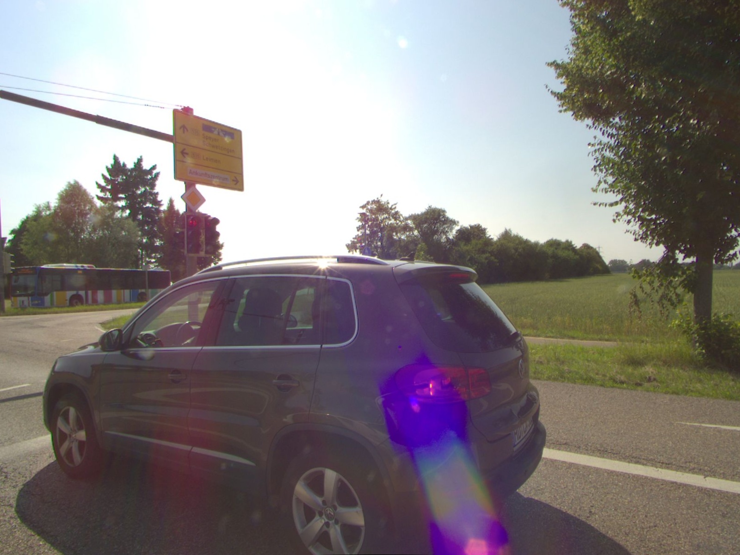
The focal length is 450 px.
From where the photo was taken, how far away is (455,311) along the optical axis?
246 centimetres

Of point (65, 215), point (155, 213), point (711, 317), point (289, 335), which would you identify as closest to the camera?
point (289, 335)

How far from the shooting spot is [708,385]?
273 inches

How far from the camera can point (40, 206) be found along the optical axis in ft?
144

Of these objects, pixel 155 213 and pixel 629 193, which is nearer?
pixel 629 193

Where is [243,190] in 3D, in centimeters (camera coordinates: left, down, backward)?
(432, -283, -1556)

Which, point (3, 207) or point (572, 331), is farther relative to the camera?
point (3, 207)

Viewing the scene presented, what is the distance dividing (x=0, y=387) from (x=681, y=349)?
11367mm

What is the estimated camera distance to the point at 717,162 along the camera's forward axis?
23.4 feet

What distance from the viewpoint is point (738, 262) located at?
25.2 ft

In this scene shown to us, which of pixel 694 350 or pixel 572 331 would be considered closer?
pixel 694 350

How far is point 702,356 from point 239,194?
13.2 meters

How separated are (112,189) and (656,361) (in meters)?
65.7

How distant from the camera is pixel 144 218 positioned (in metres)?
60.9

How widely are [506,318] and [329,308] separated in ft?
3.80

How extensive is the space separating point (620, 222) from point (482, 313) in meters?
8.16

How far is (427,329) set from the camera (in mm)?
2338

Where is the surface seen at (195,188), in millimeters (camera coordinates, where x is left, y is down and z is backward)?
(5388, -2635, -14132)

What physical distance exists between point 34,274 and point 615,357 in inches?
1343

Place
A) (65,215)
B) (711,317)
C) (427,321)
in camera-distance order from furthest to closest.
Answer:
(65,215)
(711,317)
(427,321)

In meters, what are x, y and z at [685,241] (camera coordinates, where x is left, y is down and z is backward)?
(-5.62, -0.62, -8.07)

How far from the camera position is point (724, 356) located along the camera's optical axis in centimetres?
775

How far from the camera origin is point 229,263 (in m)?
3.20
